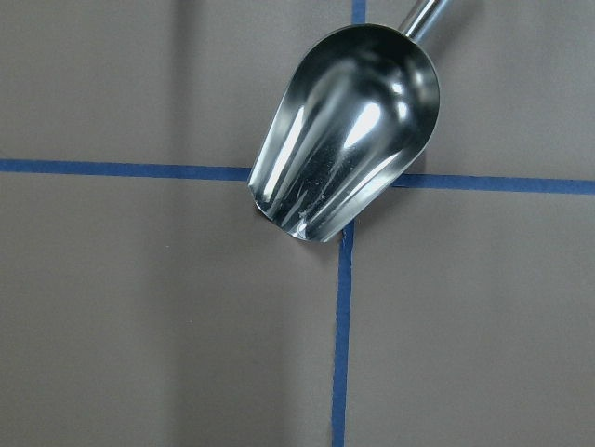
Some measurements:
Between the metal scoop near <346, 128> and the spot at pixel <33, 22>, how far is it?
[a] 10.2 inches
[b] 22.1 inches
[a]
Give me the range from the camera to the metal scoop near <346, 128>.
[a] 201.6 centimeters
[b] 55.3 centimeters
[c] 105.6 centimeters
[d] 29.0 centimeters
[d]
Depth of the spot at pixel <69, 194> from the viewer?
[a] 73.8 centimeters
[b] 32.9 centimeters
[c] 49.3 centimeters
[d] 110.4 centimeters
[b]
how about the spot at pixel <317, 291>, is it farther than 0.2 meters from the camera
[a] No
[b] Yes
[b]
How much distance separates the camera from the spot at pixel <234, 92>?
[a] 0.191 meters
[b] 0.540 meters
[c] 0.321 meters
[c]
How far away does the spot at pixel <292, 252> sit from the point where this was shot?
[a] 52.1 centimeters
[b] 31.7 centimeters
[b]
